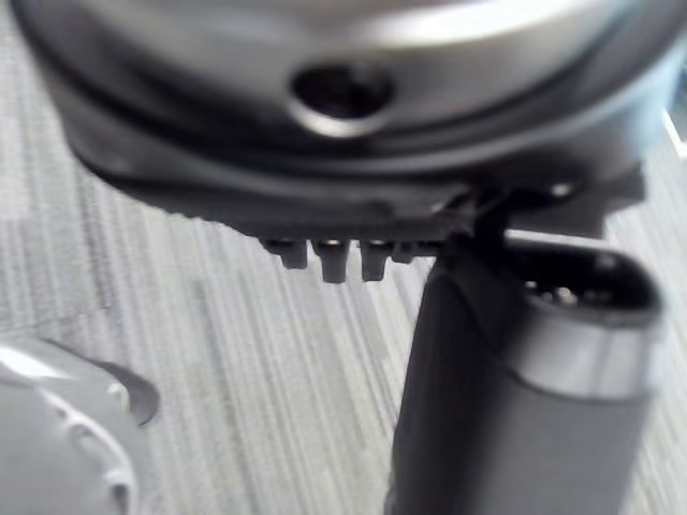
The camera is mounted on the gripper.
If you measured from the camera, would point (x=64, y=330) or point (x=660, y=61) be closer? Point (x=660, y=61).
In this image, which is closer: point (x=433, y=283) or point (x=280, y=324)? Point (x=433, y=283).
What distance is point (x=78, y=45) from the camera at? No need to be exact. 39 mm.
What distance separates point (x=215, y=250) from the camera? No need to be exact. 552 mm.
